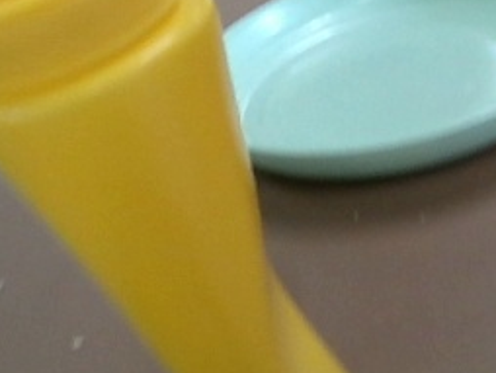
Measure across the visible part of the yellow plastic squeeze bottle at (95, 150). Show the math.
True span: about 4.1 cm
Edge pixels: (25, 199), (224, 61)
Span in pixels = sqrt((224 - 25)^2 + (199 - 61)^2) = 242 px
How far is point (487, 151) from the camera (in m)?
0.307
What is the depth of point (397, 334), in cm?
23.8
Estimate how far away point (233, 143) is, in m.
0.133
